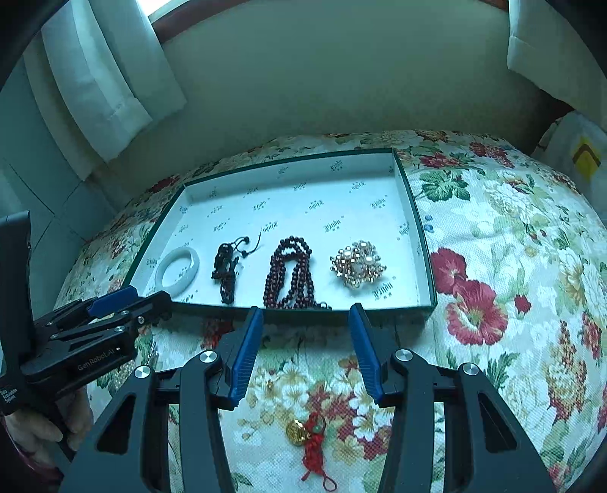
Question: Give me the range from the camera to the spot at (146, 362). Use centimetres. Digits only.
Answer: 18.9

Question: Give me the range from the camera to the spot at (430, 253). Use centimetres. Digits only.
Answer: 19.5

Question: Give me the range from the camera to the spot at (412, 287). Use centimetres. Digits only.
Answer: 17.9

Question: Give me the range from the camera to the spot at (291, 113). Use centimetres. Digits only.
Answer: 44.7

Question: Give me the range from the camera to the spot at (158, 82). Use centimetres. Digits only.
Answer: 30.2

